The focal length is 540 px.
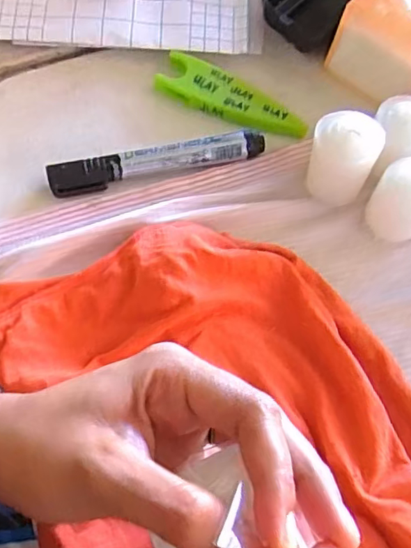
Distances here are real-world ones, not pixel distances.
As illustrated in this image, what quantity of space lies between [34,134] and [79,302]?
125 millimetres

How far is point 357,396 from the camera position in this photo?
28.3cm

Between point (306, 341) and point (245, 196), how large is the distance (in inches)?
4.00

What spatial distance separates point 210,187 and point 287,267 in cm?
7.4

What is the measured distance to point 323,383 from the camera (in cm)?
29.1

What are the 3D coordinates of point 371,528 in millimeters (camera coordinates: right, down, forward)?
(82, 125, 260)

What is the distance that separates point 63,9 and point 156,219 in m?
0.174

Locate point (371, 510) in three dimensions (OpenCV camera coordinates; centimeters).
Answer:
(8.2, 11.7, 26.2)

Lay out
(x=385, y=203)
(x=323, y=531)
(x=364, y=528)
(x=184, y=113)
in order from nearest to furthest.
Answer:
1. (x=323, y=531)
2. (x=364, y=528)
3. (x=385, y=203)
4. (x=184, y=113)

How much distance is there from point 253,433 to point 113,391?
0.178 ft

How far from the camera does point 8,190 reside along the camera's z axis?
0.339 meters

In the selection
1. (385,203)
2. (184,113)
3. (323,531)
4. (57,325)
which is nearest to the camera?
(323,531)

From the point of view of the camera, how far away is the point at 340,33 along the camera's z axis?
0.379m

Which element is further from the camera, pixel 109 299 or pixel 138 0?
pixel 138 0

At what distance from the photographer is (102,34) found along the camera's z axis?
38.2 cm

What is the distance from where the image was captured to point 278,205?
34.6cm

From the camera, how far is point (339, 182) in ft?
1.096

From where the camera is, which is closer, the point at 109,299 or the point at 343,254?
the point at 109,299

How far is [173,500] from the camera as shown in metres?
0.154

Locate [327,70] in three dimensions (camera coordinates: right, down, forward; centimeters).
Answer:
(8.5, -14.2, 40.0)

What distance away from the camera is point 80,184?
33.5 cm

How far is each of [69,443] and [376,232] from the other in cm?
24.0

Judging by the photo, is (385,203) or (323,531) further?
(385,203)
